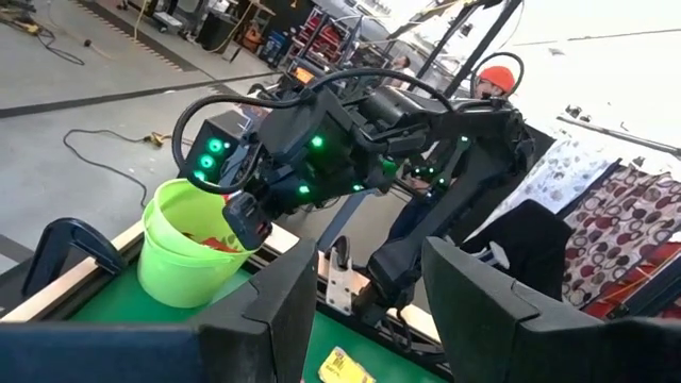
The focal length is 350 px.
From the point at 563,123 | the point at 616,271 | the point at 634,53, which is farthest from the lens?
the point at 563,123

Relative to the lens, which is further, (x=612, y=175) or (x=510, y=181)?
(x=612, y=175)

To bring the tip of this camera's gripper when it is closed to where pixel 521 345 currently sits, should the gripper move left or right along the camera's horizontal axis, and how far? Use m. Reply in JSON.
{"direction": "right", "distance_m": 0.020}

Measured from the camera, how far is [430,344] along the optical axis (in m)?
0.66

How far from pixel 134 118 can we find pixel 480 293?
300.1cm

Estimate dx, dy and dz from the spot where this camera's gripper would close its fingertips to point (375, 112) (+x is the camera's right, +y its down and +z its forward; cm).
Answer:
(2.3, -10.4, 24.6)

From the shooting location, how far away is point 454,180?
1.774ft

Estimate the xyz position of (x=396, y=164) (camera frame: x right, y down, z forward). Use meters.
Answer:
(0.058, -0.032, 0.372)

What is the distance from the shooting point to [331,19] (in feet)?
14.92

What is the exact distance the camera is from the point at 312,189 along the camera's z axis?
1.219 ft

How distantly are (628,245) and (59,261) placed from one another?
2.78 m

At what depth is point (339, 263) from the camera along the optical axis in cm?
71.2

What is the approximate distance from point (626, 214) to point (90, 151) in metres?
3.43

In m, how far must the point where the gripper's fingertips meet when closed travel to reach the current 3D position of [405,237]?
0.47

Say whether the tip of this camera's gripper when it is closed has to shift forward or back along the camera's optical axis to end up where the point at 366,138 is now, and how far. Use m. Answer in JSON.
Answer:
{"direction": "forward", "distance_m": 0.215}

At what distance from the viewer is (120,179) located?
1.95 metres

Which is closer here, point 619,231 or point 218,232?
point 218,232

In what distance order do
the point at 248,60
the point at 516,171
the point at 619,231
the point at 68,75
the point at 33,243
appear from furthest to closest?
1. the point at 248,60
2. the point at 68,75
3. the point at 619,231
4. the point at 33,243
5. the point at 516,171

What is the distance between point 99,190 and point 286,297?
83.40 inches

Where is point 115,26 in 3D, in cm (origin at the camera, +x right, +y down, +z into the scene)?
(-264.4, -195.8, 396.5)

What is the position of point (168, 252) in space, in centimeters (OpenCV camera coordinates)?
(-19.6, 6.6, 38.6)

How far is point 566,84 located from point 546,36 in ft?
2.03

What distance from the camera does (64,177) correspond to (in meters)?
1.72

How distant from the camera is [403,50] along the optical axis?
4.17m

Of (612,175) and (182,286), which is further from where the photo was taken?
(612,175)

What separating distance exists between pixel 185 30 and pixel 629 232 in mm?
5533

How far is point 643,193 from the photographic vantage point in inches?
91.02
